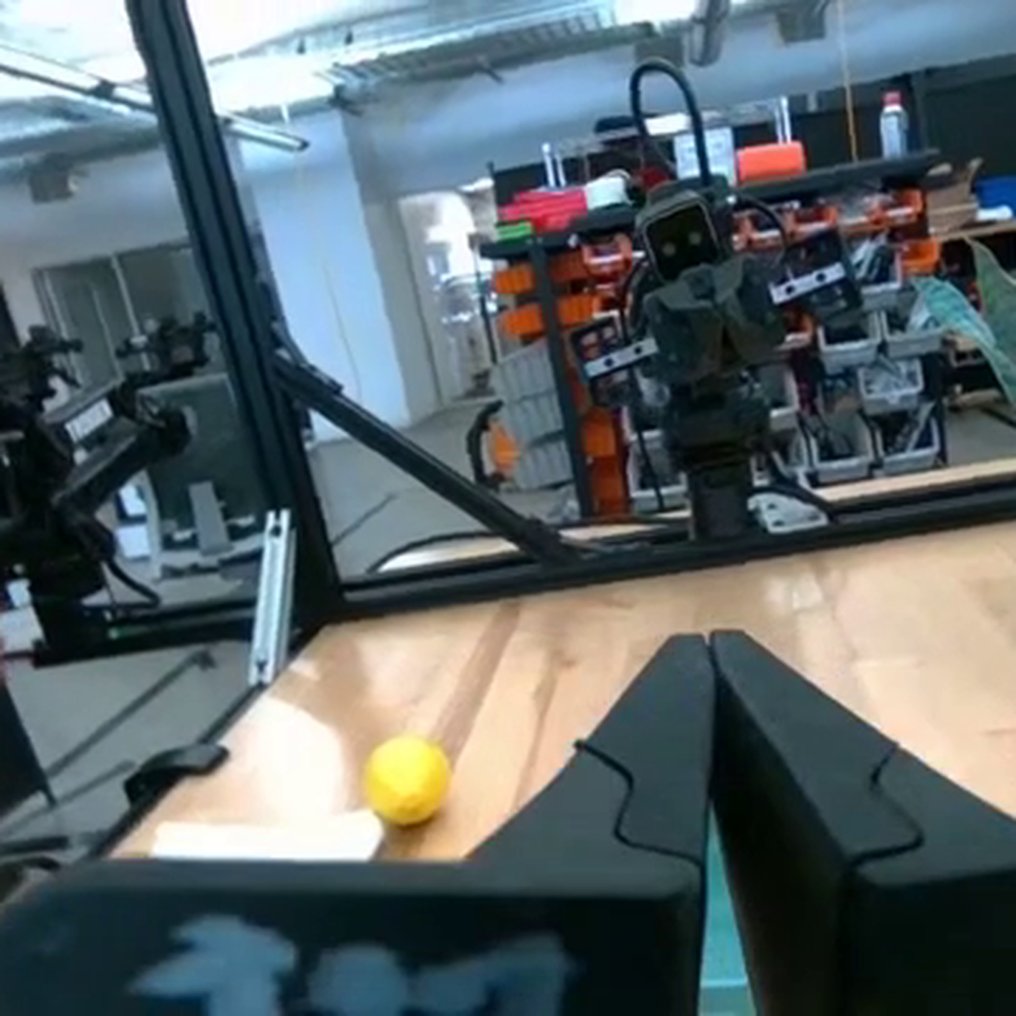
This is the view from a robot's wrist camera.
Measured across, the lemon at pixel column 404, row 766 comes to 1.6 inches.
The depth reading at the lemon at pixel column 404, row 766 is 18.0 inches.
